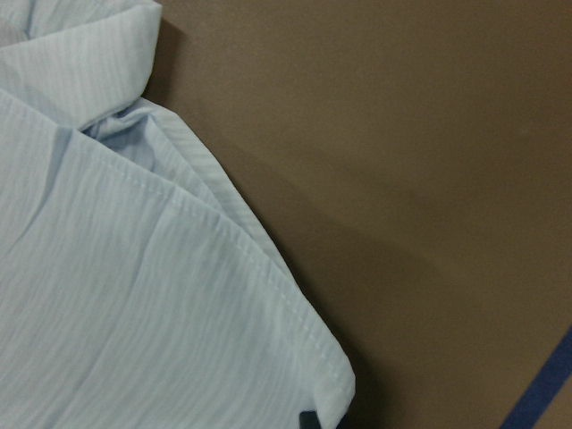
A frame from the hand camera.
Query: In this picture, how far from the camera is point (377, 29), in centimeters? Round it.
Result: About 17 cm.
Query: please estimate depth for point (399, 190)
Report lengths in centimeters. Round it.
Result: Around 17 cm.
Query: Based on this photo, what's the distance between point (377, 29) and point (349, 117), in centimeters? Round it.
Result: About 4 cm.
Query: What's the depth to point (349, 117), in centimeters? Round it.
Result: Depth: 17 cm.
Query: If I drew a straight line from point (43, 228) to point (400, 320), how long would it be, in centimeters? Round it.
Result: ~16 cm
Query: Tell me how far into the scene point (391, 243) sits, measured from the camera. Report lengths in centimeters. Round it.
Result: I'd say 17 cm.
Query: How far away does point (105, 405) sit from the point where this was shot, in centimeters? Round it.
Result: Looks like 18 cm.
